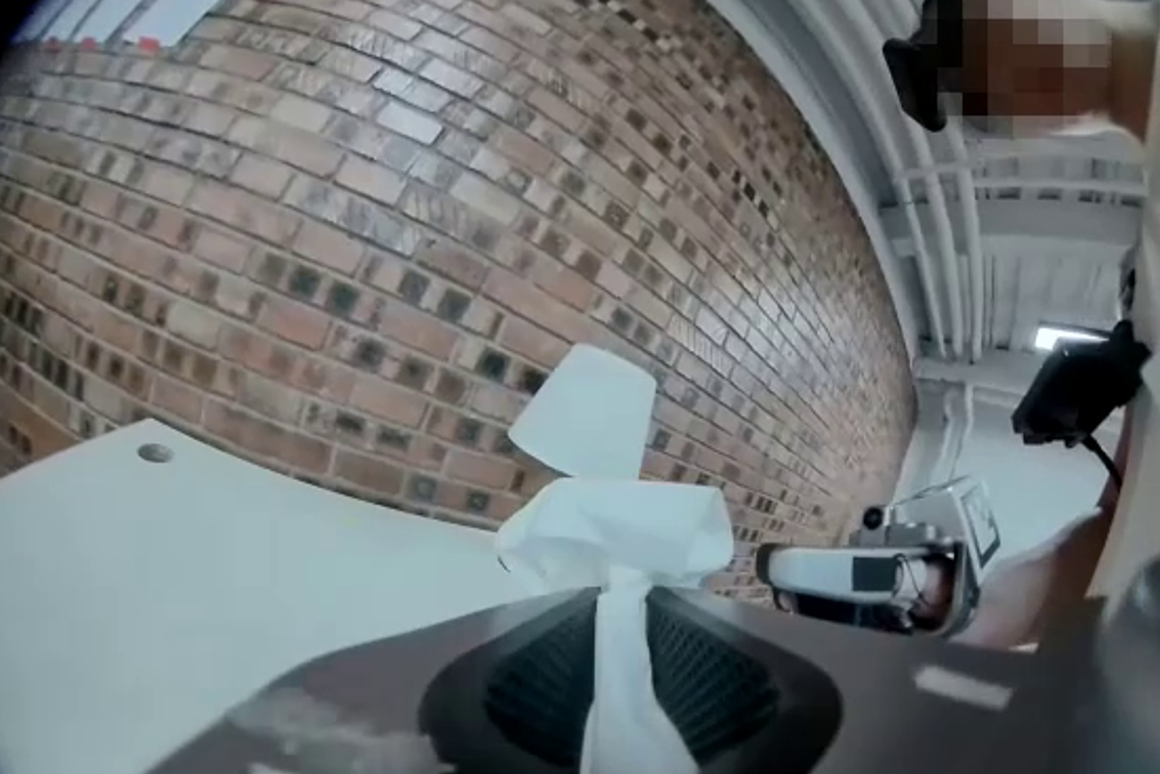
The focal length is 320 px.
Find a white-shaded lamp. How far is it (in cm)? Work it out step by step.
Location: (589, 417)
Opposite edges: (539, 389), (644, 442)
Size in pixels = √((644 − 539)² + (442 − 389)²) = 118 px
Real size ≈ 16.6 cm
Depth = focal length × real size / size in pixels = 320 × 16.6 / 118 = 45.0 cm
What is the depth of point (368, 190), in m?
0.346
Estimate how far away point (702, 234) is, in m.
0.671
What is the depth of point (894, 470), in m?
2.194
